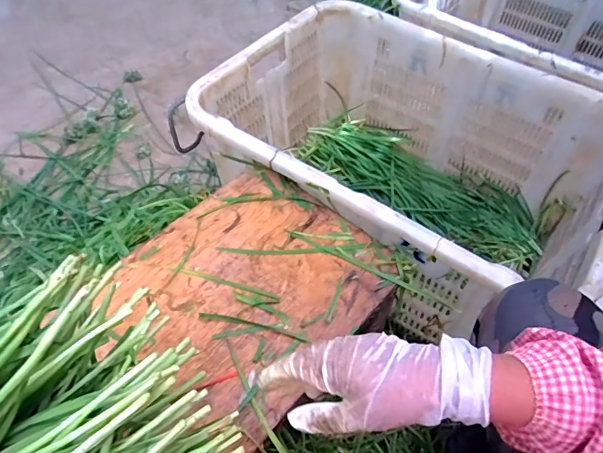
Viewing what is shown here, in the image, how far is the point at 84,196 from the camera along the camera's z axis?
102.0 centimetres

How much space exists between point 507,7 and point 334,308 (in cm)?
98.7

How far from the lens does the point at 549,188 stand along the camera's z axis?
841mm

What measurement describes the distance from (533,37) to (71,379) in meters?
1.246

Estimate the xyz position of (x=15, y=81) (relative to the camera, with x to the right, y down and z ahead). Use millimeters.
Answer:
(-783, -398, 1266)

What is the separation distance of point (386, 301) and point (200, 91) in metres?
0.443

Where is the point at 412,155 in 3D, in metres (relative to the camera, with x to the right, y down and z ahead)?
(0.252, -0.160, 0.999)

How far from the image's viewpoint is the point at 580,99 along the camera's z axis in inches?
29.65

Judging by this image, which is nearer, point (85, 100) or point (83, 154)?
point (83, 154)

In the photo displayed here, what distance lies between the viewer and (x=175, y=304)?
0.554 m

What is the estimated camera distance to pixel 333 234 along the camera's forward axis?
0.614m

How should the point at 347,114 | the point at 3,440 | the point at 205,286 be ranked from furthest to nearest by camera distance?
1. the point at 347,114
2. the point at 205,286
3. the point at 3,440

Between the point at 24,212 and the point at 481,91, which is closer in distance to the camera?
the point at 481,91

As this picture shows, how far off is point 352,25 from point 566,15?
54.8 cm

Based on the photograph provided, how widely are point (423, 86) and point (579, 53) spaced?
48.6cm

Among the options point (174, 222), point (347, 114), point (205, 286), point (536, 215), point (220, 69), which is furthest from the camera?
point (347, 114)

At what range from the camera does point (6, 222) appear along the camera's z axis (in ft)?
3.105

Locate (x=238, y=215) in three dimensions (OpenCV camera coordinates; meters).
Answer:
(-0.088, -0.015, 0.634)

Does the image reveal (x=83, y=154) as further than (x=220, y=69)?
Yes

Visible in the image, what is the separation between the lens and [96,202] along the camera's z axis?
1007mm

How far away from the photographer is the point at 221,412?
0.479 meters

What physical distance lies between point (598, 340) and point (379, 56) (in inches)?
27.94

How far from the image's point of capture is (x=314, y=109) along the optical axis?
1.041m
